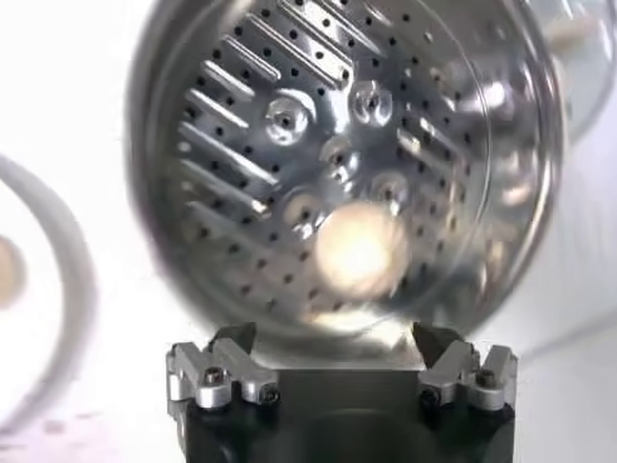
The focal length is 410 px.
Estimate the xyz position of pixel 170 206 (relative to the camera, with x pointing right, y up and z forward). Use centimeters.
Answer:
(-10.1, 1.8, 30.2)

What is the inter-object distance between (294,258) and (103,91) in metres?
0.265

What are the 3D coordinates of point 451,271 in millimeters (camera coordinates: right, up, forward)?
(121, -33, 344)

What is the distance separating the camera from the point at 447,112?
1.152 ft

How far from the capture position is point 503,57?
31.4cm

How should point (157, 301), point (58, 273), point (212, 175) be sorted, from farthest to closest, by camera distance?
point (157, 301) → point (58, 273) → point (212, 175)

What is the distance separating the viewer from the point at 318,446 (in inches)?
4.76

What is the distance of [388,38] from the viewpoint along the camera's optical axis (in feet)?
1.087

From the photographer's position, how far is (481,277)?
31.3cm

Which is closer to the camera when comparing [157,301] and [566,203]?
[157,301]

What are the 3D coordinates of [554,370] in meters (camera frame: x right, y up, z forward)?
(0.324, -0.183, 0.531)

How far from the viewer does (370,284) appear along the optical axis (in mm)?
309

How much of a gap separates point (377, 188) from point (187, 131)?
0.153 metres

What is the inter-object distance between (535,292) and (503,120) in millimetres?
339

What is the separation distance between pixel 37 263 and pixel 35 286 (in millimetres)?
23

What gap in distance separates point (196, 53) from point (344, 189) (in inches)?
5.77

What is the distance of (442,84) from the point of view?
348 mm

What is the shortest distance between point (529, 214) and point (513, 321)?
326mm

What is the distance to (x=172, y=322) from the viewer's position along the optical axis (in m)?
0.454

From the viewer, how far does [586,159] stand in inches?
22.45

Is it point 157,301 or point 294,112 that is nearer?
point 294,112

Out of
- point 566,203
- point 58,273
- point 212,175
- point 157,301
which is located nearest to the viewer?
point 212,175

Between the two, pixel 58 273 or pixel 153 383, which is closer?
pixel 58 273
